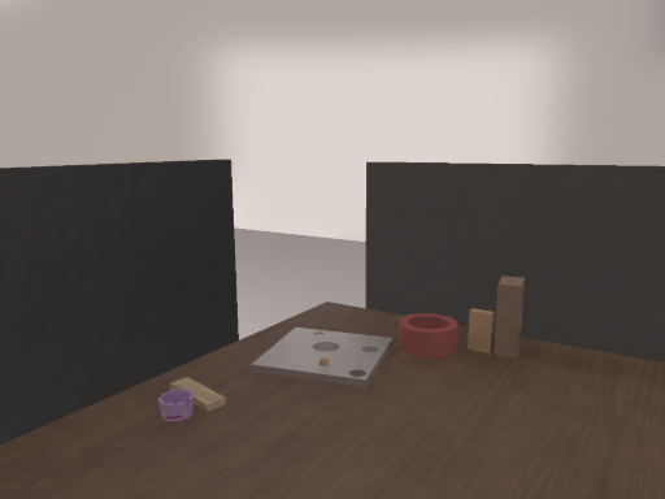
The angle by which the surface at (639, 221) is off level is 90 deg.
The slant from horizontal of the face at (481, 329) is 90 deg.
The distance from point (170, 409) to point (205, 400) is 5.8 centimetres.
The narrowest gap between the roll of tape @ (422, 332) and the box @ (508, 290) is 6.8 centimetres.
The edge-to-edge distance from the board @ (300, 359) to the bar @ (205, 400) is 10.1 centimetres.
